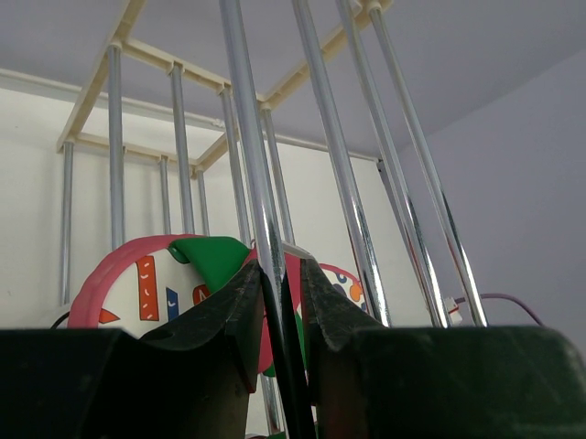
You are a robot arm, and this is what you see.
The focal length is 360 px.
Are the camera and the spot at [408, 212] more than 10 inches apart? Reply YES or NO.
NO.
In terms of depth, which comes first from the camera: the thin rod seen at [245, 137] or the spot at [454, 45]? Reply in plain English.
Of the spot at [454, 45] and the thin rod seen at [245, 137], the one nearer the lens is the thin rod seen at [245, 137].
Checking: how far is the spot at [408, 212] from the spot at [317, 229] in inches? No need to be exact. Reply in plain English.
The actual distance between the spot at [408, 212] and the spot at [317, 229] is close to 19 inches.
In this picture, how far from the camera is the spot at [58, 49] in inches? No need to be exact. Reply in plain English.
From the viewpoint of this photo, the spot at [58, 49] is 17 inches away.
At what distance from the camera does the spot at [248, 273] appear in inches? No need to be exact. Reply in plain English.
The depth at the spot at [248, 273] is 5 inches.
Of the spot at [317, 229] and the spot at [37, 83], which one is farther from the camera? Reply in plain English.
Of the spot at [37, 83] and the spot at [317, 229], the one farther from the camera is the spot at [317, 229].
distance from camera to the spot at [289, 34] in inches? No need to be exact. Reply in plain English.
The spot at [289, 34] appears at a camera distance of 19 inches.
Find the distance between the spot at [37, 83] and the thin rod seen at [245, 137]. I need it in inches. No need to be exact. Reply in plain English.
The spot at [37, 83] and the thin rod seen at [245, 137] are 18 inches apart.
